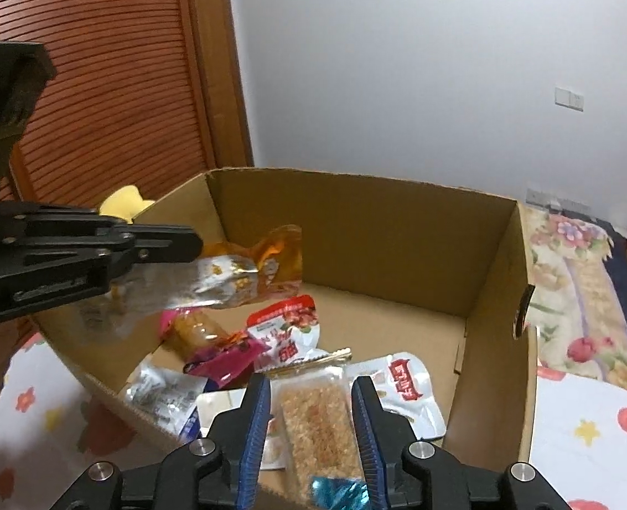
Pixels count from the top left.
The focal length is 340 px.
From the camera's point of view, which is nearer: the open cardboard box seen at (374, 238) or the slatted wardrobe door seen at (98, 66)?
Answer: open cardboard box
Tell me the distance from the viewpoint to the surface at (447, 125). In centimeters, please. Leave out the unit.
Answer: 169.1
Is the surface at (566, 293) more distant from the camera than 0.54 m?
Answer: Yes
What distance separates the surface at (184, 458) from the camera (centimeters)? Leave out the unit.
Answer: 6.6
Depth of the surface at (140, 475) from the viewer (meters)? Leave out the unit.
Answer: 0.061
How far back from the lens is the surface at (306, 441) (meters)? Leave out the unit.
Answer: 0.184
